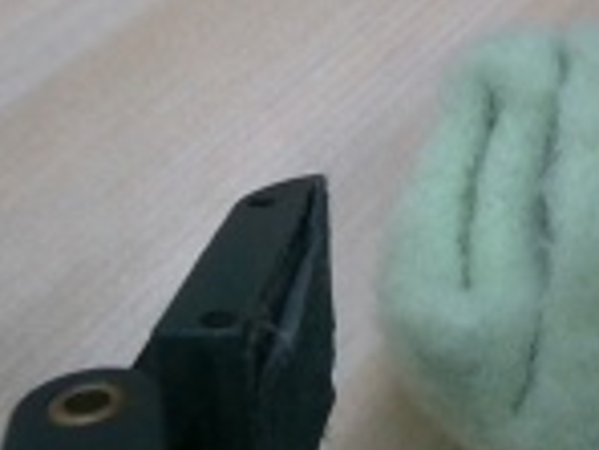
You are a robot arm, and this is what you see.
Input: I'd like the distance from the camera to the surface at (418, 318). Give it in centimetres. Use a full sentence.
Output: The surface at (418, 318) appears at a camera distance of 11.8 centimetres.
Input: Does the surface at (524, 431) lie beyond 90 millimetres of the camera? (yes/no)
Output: Yes.
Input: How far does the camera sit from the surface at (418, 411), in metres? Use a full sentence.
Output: The distance from the camera to the surface at (418, 411) is 0.151 metres.
